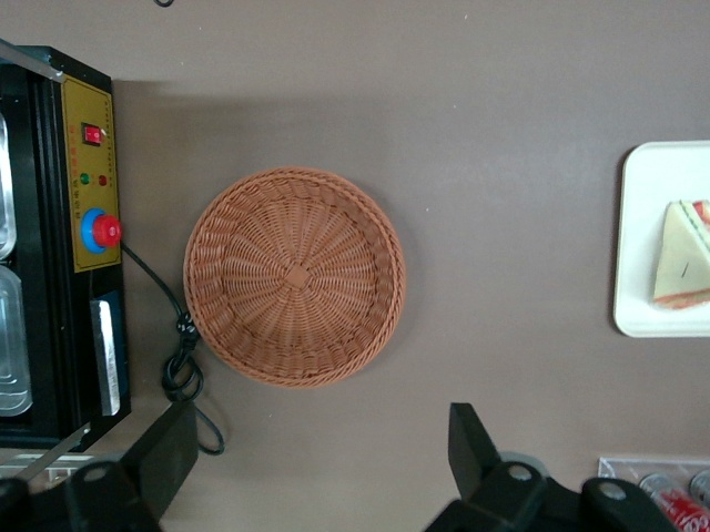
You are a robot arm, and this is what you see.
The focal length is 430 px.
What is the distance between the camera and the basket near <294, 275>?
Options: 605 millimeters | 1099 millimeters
605 millimeters
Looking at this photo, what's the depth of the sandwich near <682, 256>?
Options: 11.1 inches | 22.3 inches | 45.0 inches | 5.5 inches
22.3 inches
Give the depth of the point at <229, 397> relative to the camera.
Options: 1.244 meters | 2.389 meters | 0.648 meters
0.648 meters
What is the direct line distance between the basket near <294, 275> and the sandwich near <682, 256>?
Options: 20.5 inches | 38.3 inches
20.5 inches
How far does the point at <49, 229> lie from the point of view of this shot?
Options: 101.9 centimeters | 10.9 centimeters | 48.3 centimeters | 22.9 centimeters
48.3 centimeters
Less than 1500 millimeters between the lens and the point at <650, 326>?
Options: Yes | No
Yes
